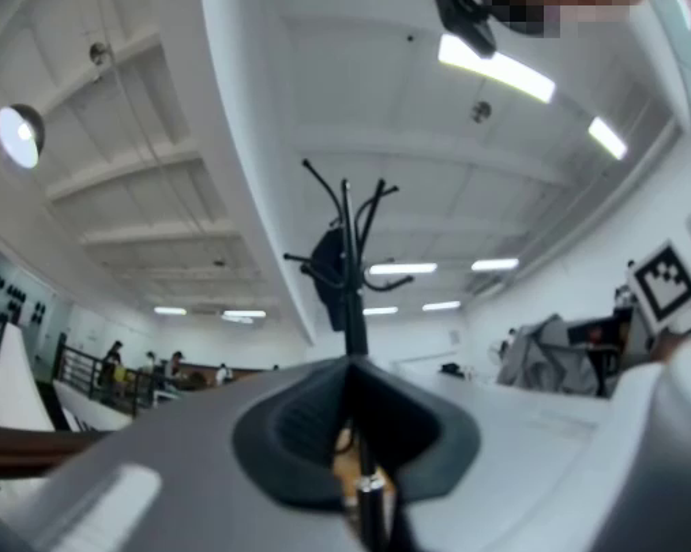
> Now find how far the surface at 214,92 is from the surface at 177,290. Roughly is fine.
6.0 meters
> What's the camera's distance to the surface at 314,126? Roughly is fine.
2.0 meters
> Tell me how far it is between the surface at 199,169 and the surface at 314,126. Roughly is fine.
1.7 meters
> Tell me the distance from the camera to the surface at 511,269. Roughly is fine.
4.5 meters
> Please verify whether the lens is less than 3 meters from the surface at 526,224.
no
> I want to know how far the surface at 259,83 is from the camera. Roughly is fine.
1.1 meters
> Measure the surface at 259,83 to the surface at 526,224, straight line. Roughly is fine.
5.6 meters
